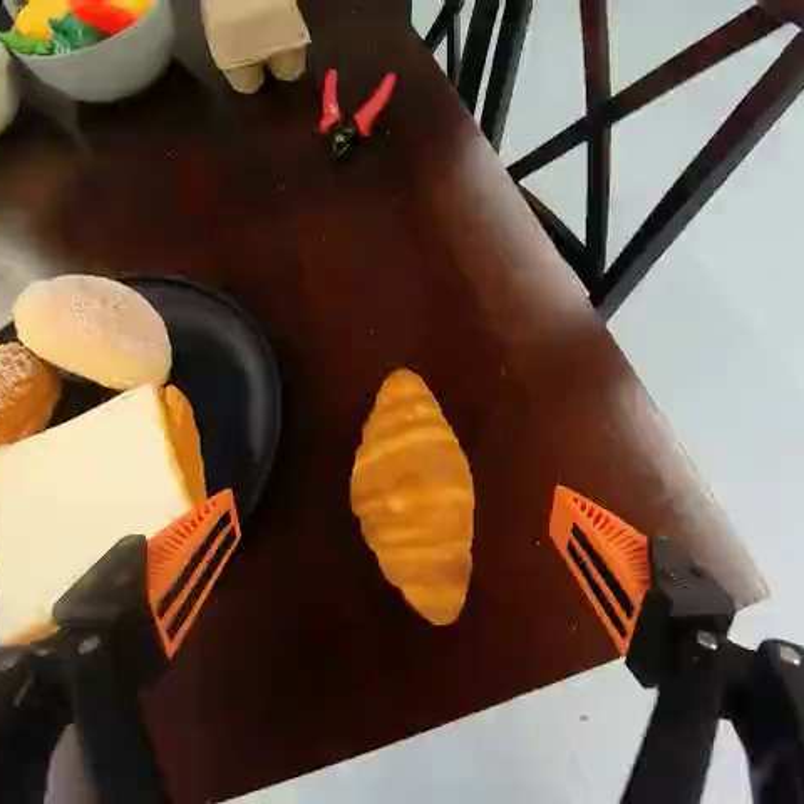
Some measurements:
The black plate at (240, 377), when compared with the white bread slice in the photo, sits on the right.
Carrying the round bun to the croissant means a horizontal move to the right in the frame.
The answer for where the croissant is vertically in the image relative to the round bun is down.
